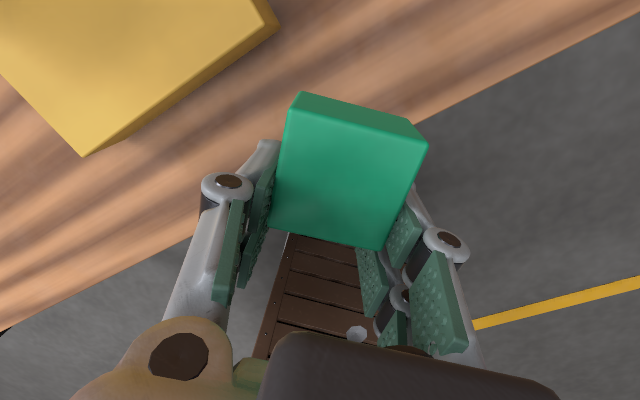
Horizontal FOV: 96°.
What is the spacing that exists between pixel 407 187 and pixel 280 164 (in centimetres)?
4.7

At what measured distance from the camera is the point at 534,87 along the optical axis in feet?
3.00

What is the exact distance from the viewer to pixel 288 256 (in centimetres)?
78.2

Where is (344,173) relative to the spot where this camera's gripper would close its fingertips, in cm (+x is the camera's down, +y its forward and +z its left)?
(-1.9, -3.1, -0.7)

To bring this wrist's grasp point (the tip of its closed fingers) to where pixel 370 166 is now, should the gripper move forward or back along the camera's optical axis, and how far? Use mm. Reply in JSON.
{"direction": "back", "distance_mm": 33}

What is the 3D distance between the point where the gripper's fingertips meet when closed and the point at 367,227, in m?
0.03

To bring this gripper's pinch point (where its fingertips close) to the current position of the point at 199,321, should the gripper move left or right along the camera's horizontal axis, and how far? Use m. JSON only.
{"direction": "left", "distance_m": 0.023}

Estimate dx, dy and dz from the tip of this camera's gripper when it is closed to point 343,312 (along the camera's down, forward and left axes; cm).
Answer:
(25.2, 53.7, -5.3)

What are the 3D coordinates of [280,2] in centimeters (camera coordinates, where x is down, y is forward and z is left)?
(-14.2, 20.9, 2.8)

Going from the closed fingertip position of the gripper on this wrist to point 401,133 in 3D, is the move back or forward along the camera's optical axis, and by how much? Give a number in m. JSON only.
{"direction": "back", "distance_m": 0.036}

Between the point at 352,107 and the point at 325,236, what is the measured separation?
54 millimetres

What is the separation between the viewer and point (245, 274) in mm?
116

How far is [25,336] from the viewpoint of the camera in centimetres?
184.5

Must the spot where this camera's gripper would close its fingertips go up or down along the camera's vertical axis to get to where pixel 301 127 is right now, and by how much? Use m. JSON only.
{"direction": "up", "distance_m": 0.034}

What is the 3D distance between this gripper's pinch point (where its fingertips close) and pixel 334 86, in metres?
0.14

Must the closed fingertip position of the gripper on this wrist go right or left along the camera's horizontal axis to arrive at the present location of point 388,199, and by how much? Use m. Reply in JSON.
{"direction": "right", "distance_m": 0.024}

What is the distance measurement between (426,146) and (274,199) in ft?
0.19

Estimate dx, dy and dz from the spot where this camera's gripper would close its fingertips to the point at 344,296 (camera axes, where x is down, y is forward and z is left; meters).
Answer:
(0.229, 0.579, -0.059)

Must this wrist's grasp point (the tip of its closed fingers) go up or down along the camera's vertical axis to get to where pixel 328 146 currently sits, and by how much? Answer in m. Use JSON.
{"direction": "up", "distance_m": 0.028}

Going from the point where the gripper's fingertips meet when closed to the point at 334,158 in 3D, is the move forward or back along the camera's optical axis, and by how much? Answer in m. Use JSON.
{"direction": "back", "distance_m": 0.034}
